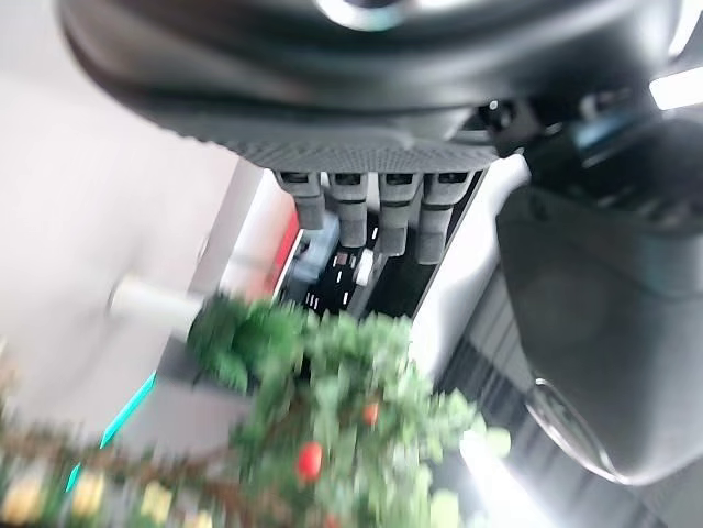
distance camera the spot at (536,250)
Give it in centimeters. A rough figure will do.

Maybe 7 centimeters.

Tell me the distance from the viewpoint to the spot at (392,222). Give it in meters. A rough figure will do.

Its depth is about 0.16 meters.

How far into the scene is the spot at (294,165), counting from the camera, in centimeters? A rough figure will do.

Maybe 8 centimeters.

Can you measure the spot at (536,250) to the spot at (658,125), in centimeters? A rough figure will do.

About 3 centimeters, straight-line.

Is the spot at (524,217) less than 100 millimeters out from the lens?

yep

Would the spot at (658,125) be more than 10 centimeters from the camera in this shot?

nope

